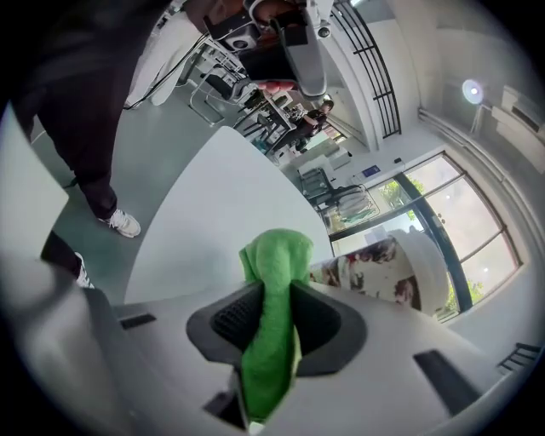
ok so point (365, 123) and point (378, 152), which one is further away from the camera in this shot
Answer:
point (378, 152)
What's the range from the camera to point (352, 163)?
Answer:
3.48 meters
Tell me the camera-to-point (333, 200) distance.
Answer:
3.17 meters
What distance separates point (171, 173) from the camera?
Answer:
0.93 meters
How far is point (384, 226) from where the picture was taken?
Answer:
2.49 meters
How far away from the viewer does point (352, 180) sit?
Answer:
3.28 meters
